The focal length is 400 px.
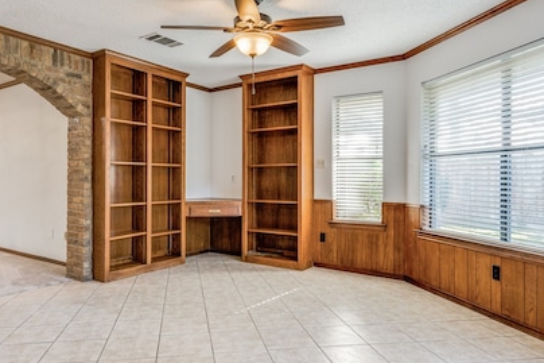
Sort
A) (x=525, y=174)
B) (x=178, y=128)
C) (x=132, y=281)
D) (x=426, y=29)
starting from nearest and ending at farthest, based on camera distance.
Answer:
(x=525, y=174), (x=426, y=29), (x=132, y=281), (x=178, y=128)

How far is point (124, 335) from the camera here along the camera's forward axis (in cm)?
310

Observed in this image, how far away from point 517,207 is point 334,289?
1.98 metres

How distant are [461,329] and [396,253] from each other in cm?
160

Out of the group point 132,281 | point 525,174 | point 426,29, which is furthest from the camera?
point 132,281

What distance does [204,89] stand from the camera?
6.31m

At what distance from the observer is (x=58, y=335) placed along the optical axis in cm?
308

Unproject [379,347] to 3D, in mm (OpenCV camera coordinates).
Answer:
(774, 1196, 2946)

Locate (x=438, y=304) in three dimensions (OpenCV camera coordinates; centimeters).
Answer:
(160, 118, 393)

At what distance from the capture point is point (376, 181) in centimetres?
502

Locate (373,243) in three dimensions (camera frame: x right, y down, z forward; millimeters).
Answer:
(1262, 763, 5004)

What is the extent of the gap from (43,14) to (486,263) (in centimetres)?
450

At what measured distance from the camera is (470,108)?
12.5 ft

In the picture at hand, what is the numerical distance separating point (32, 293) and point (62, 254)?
1.19m

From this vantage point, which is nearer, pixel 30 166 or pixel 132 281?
pixel 132 281

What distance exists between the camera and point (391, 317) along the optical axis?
11.7 ft

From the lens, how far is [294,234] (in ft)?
17.3

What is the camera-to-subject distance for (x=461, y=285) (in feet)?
12.7

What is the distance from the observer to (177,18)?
3.52m

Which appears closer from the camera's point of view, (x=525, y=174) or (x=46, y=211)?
(x=525, y=174)

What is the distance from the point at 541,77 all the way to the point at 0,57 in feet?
15.6

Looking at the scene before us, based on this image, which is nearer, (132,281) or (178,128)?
(132,281)

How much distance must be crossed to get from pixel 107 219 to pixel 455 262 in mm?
3762
